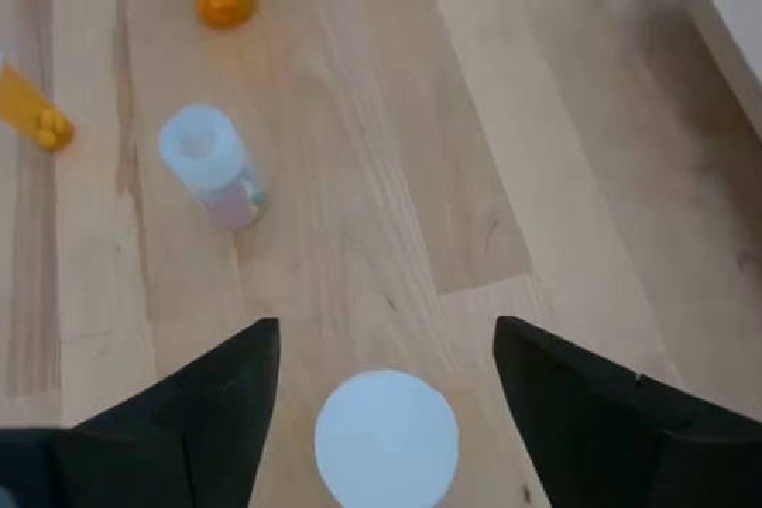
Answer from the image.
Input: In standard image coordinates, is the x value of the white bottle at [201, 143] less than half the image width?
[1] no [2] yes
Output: [2] yes
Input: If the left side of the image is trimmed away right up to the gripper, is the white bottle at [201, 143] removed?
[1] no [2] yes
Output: [2] yes
